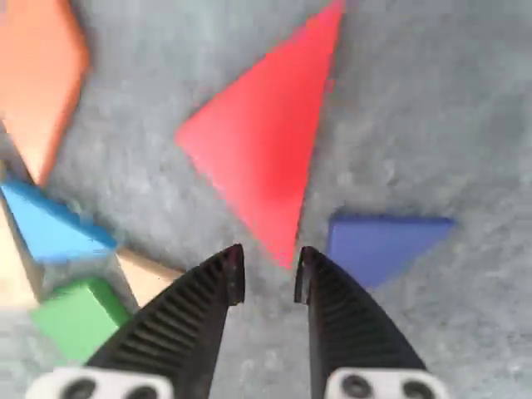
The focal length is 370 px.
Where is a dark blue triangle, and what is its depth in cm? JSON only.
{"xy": [379, 246], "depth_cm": 15.4}
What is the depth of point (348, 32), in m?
0.133
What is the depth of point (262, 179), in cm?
14.4
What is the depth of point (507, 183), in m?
0.152
